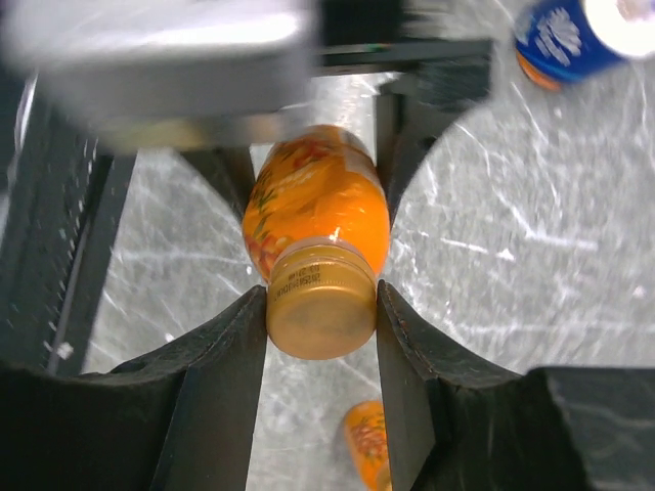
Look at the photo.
<question>Along the viewing direction, how far away is the spot at (x=626, y=177)? I need it in cm. A rough figure will do. Return JSON.</question>
<answer>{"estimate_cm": 49}</answer>
<question>distance from the spot at (x=621, y=237) to the spot at (x=626, y=177)? I need it in cm. A rough figure will do. Return JSON.</question>
<answer>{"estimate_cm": 7}</answer>
<question>is the spot at (x=621, y=237) nearer to camera compared to the spot at (x=409, y=443)
Return JSON.</question>
<answer>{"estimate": false}</answer>
